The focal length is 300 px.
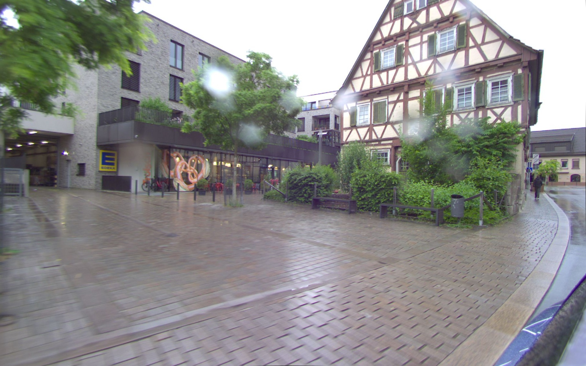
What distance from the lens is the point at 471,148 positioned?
44.7 feet

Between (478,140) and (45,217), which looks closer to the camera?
(45,217)

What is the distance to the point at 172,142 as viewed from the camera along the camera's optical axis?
22.1 m

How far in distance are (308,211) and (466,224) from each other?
545 centimetres

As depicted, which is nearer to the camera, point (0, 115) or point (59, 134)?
point (0, 115)

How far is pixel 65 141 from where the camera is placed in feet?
87.0

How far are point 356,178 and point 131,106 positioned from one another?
16.2 m

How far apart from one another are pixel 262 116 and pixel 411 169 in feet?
24.8

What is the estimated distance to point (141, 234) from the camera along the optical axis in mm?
7148

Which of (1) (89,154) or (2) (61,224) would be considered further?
(1) (89,154)

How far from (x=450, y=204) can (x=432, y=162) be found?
310 centimetres

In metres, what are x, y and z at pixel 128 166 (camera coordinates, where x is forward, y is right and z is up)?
(23.39, -12.42, 0.93)

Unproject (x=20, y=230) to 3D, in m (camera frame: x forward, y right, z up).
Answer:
(6.98, -6.19, -1.14)

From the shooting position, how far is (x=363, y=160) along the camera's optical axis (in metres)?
12.8

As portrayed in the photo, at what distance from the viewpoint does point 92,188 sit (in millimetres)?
23202

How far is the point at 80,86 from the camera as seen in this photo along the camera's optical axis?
443 cm

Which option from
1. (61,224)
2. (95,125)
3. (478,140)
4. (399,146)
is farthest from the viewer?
(95,125)

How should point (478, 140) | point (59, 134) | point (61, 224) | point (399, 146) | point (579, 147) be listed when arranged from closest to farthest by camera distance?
1. point (61, 224)
2. point (478, 140)
3. point (399, 146)
4. point (59, 134)
5. point (579, 147)

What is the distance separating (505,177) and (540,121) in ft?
69.1

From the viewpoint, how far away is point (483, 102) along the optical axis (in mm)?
14418

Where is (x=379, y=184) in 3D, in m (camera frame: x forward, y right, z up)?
(12.11, 3.60, -0.17)

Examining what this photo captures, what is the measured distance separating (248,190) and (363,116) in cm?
1041

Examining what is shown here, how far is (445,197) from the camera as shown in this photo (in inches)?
408
